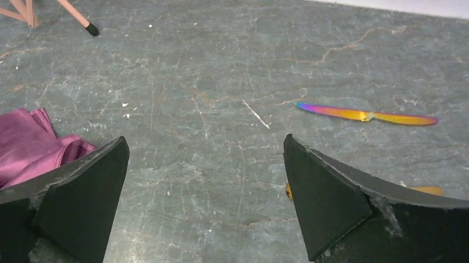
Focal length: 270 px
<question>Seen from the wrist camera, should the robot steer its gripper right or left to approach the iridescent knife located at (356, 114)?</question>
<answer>Right</answer>
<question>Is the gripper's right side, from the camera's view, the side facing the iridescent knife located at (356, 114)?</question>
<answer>Yes</answer>
